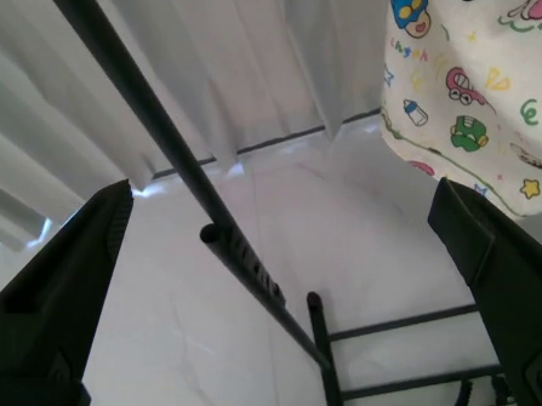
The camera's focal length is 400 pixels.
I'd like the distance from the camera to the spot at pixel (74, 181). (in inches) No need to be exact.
48

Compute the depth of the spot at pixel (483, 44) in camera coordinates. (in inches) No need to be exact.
14

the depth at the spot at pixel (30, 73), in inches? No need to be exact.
35

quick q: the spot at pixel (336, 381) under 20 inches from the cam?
no

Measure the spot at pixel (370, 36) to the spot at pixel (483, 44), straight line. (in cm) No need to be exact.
76

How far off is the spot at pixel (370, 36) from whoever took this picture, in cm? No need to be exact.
104

